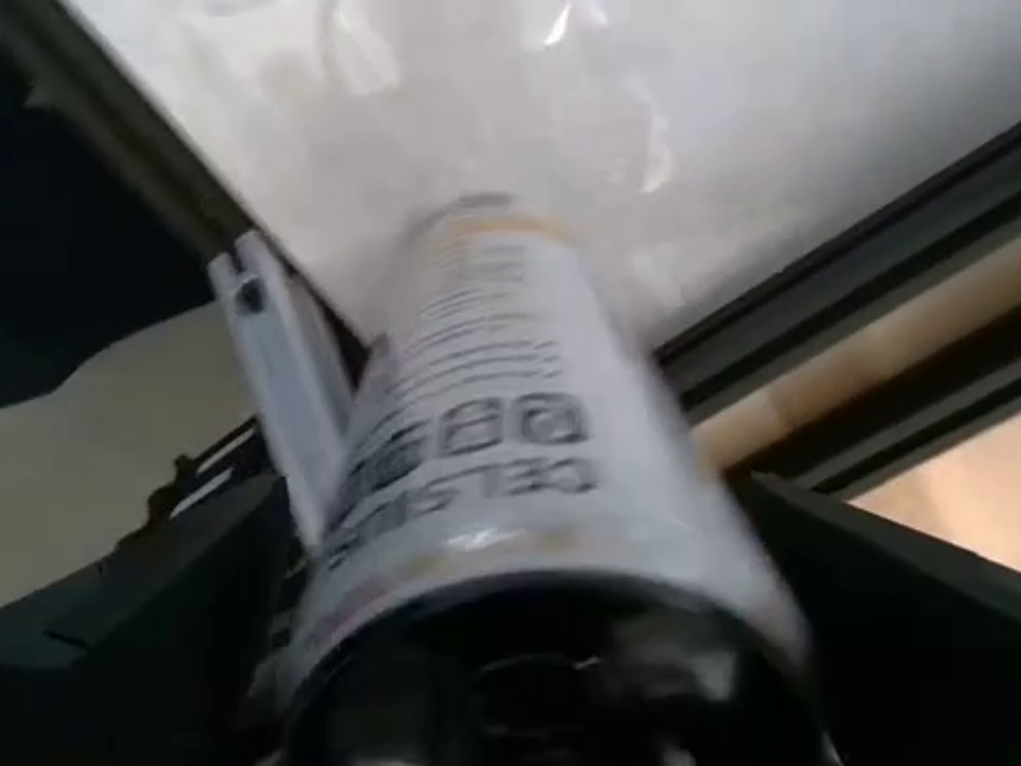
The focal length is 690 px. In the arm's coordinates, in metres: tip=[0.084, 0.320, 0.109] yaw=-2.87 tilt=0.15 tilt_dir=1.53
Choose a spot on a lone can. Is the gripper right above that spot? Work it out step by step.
Lone can: at (494, 490)
Spot straight below the gripper: (507, 267)
Offset right in the image ≈ -0.004 m
Offset up in the image ≈ 0.025 m (as if seen from straight overhead; perspective puts the point's pixel below the landing spot)
Image right, in the arm's axes = (cos(yaw), sin(yaw)) = (cos(-2.87), sin(-2.87)) = (-0.963, -0.268)
Image up, in the arm's axes = (-sin(yaw), cos(yaw)) = (0.268, -0.963)
Move = offset right × image right + offset up × image up = -0.004 × (-0.963, -0.268) + 0.025 × (0.268, -0.963) = (0.011, -0.023) m
Target = tip + move = (0.084, 0.320) + (0.011, -0.023) = (0.095, 0.297) m
Distance to move = √(0.011² + (-0.023)²) = 0.025 m
Lined up (within 0.02 m)? 0.025 ≥ 0.02, so no
